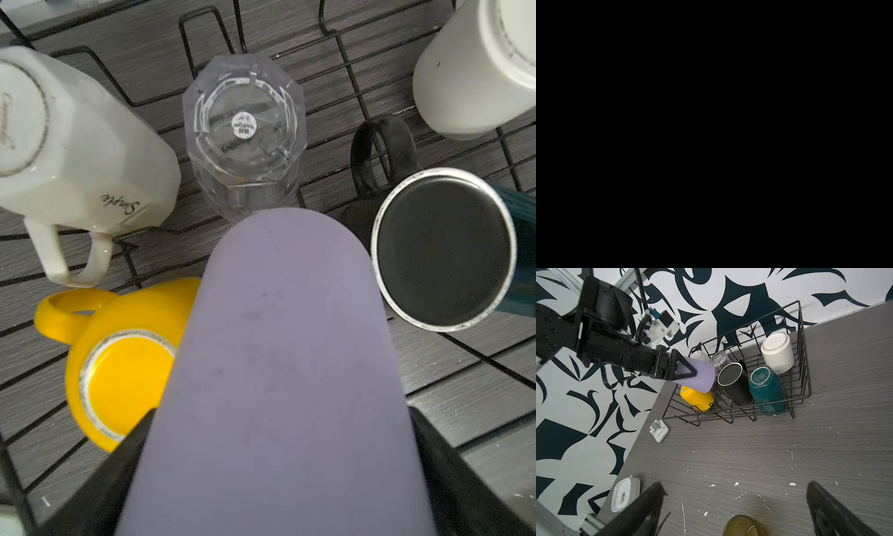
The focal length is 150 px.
Q: How far are the fingers' ends from the lilac tumbler @ (704, 378), in cm? Tell me briefly.
A: The fingertips are 36 centimeters from the lilac tumbler @ (704, 378).
